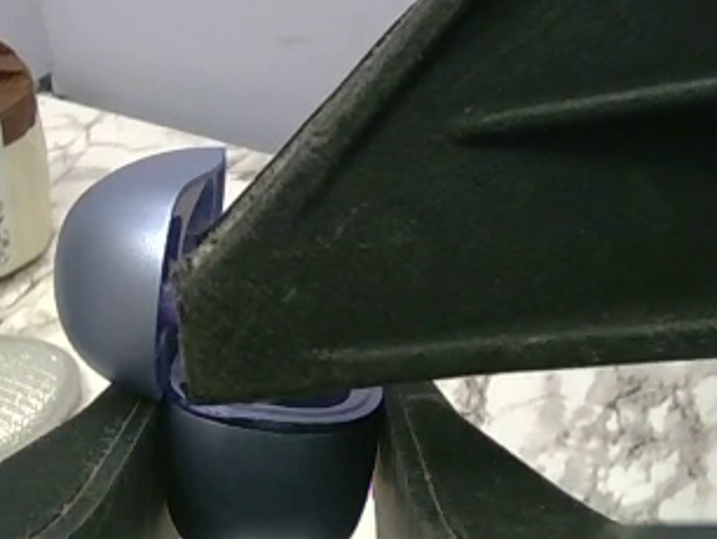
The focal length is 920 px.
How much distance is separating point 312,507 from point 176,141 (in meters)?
0.651

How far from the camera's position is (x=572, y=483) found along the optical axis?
1.468ft

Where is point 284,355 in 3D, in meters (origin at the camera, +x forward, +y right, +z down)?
(0.091, -0.007, 0.008)

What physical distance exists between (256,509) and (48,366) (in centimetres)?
40.3

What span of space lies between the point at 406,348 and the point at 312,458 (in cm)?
2.3

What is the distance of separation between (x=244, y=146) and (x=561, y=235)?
2.359ft

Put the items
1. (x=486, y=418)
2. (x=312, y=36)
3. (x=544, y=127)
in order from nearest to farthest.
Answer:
(x=544, y=127)
(x=486, y=418)
(x=312, y=36)

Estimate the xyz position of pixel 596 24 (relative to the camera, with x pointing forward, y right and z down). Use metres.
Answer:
(0.086, 0.022, -0.023)

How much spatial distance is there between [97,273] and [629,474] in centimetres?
39.7

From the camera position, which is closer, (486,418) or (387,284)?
(387,284)

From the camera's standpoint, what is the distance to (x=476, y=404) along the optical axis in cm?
49.1

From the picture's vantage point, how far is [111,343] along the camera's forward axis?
4.15 inches

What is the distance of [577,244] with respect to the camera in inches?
3.51

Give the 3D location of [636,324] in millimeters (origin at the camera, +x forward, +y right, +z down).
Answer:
(88, 26, 5)

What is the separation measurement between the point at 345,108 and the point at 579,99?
0.022 metres

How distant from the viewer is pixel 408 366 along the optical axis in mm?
90

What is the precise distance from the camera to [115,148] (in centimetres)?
71.9

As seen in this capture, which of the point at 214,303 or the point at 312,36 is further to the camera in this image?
the point at 312,36

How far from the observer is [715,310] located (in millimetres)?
87

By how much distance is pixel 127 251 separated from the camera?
0.104 meters

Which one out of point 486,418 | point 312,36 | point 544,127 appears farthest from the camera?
point 312,36

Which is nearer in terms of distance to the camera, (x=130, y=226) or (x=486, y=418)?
(x=130, y=226)

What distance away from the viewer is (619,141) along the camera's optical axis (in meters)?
0.087
